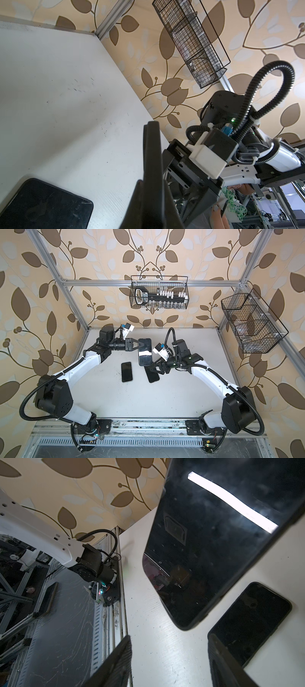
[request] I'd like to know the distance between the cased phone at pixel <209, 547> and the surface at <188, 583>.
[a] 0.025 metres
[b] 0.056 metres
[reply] [a] 0.025 metres
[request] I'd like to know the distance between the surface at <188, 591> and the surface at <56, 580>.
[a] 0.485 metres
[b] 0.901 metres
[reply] [b] 0.901 metres
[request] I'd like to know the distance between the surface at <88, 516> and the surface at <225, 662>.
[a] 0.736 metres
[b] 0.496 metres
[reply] [a] 0.736 metres
